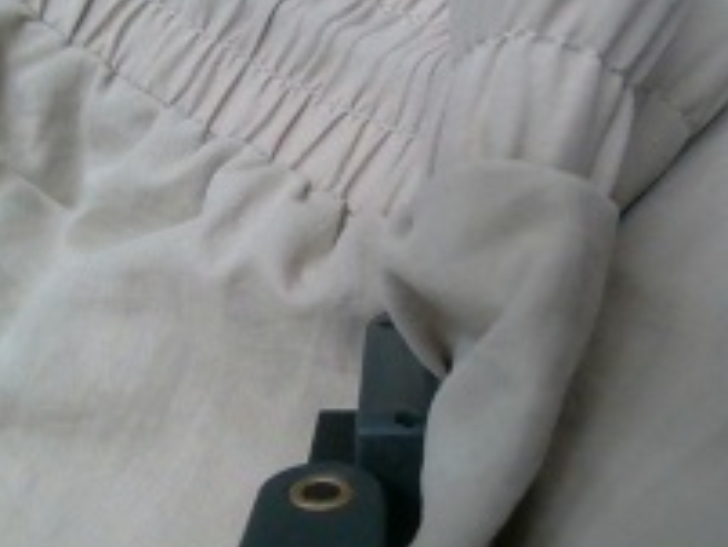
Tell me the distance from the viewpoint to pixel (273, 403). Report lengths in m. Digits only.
0.108
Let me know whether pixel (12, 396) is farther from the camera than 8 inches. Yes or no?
no
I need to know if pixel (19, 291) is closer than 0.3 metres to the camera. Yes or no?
yes
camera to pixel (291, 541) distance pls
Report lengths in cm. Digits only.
6.7
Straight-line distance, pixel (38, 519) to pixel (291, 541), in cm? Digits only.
6.2
